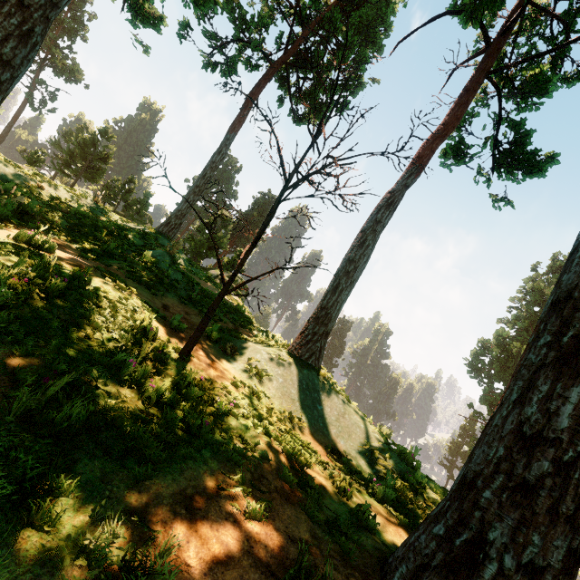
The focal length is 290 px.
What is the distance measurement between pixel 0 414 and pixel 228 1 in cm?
2412

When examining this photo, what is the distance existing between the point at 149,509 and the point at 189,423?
4.89 ft

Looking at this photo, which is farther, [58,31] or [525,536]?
[58,31]

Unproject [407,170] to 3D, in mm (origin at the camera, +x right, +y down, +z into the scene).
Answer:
(4192, -4257, 10359)

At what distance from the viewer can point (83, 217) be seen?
1119 centimetres

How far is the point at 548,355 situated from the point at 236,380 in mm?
5287

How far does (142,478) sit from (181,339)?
13.1 ft

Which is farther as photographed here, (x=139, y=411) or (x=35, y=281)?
(x=35, y=281)

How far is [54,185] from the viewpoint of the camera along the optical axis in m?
13.8

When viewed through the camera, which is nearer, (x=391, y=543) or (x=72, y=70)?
(x=391, y=543)

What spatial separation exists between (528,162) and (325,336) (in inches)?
437

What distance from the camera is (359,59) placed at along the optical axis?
66.8ft

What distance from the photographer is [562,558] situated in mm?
2740

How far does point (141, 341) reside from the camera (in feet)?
17.7

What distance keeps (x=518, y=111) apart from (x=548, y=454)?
50.1 ft

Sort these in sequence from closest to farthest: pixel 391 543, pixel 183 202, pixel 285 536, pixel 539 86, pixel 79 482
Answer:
pixel 79 482 → pixel 285 536 → pixel 391 543 → pixel 539 86 → pixel 183 202

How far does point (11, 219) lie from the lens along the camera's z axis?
754 cm

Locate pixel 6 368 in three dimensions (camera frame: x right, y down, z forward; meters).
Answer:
(-2.94, 0.81, 3.01)

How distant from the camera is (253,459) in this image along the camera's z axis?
4.41 m

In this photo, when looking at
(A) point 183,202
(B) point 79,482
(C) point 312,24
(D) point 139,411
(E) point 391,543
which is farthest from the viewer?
(C) point 312,24

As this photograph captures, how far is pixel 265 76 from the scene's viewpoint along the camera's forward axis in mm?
18750

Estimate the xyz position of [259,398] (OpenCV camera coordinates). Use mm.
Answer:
(-667, 2379, 6371)

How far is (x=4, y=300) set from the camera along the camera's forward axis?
3721mm
